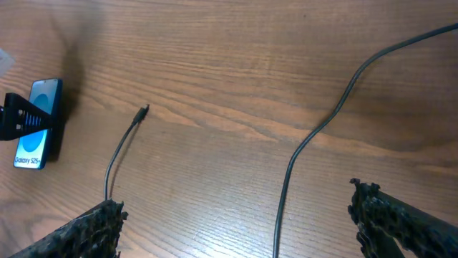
- In which direction and by how much should the end effector translate sideways to align with the phone located at column 33, row 144? Reply in plain English.
- The TCP must translate sideways to align with the phone located at column 33, row 144, by 0.314m left.
- What forward distance along the gripper's pointing direction separates the fingertips from the phone located at column 33, row 144? Reply in plain English.
- The gripper's remaining advance to be level with the phone located at column 33, row 144 is 0.253m.
